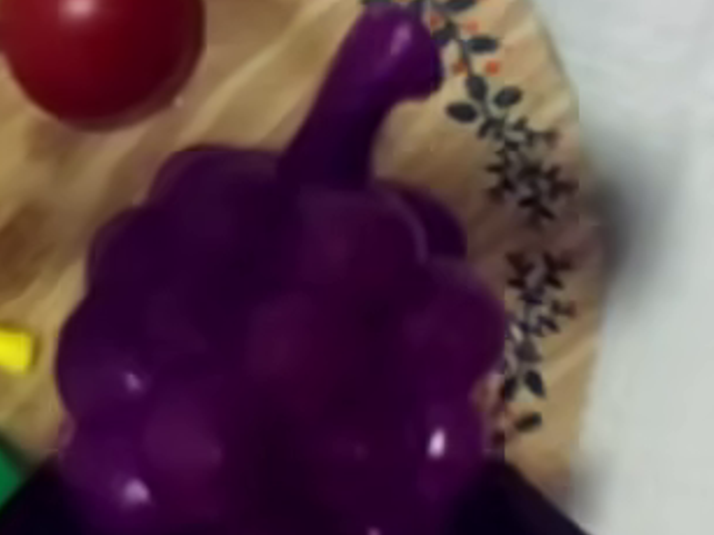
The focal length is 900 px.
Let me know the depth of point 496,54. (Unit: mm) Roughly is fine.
About 221 mm
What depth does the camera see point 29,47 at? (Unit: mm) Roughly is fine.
About 185 mm
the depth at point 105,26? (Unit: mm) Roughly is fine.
About 186 mm
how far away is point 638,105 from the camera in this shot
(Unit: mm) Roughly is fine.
About 231 mm
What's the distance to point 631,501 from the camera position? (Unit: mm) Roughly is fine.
About 255 mm
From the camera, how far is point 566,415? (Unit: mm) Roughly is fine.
About 240 mm
